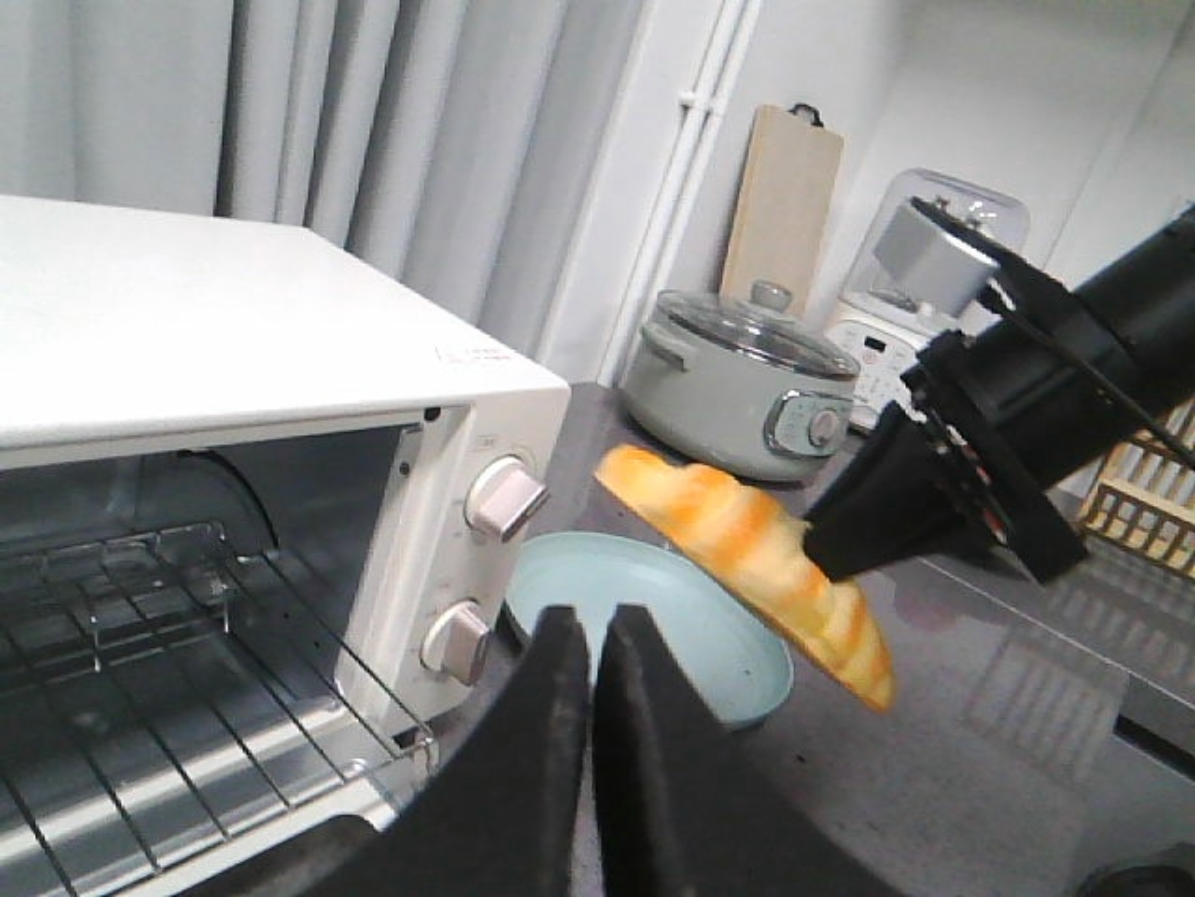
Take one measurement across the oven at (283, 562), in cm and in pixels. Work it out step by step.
Physical size: about 29.5 cm
Edges: (283, 227), (283, 838)
Apparent size = 838 - 227 = 611 px
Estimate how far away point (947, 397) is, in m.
0.337
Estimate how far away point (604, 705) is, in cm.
9.7
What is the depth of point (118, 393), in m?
0.265
